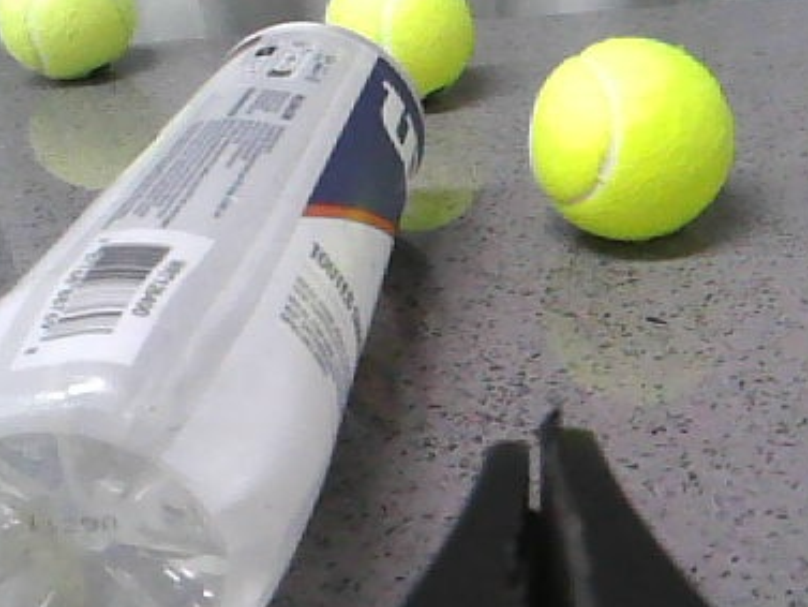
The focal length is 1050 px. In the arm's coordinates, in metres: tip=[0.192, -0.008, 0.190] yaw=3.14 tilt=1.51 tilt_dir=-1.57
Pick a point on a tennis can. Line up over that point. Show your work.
Tennis can: at (198, 314)
Going straight down, the gripper lands: below the picture
Error right in the picture: about -0.065 m
Error up in the picture: about 0.079 m
Picture right, in the arm's axes = (cos(yaw), sin(yaw)) = (cos(3.14), sin(3.14)) = (-1.000, 0.002)
Picture up, in the arm's axes = (-sin(yaw), cos(yaw)) = (-0.002, -1.000)
Move = error right * picture right + error up * picture up = -0.065 * (-1.000, 0.002) + 0.079 * (-0.002, -1.000) = (0.065, -0.079) m
New position = tip + move = (0.192, -0.008) + (0.065, -0.079) = (0.257, -0.087) m
Distance to move = sqrt(0.065^2 + (-0.079)^2) = 0.102 m
Lined up to begin with (within 0.02 m)? 0.102 >= 0.02, so no
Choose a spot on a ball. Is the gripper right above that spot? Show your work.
Ball: at (631, 136)
Going straight down, the gripper lands: below the picture
Error right in the picture: about 0.027 m
Error up in the picture: about 0.209 m
Picture right, in the arm's axes = (cos(yaw), sin(yaw)) = (cos(3.14), sin(3.14)) = (-1.000, 0.002)
Picture up, in the arm's axes = (-sin(yaw), cos(yaw)) = (-0.002, -1.000)
Move = error right * picture right + error up * picture up = 0.027 * (-1.000, 0.002) + 0.209 * (-0.002, -1.000) = (-0.027, -0.209) m
New position = tip + move = (0.192, -0.008) + (-0.027, -0.209) = (0.165, -0.217) m
Distance to move = sqrt((-0.027)^2 + (-0.209)^2) = 0.211 m
Lined up (within 0.02 m)? 0.211 >= 0.02, so no
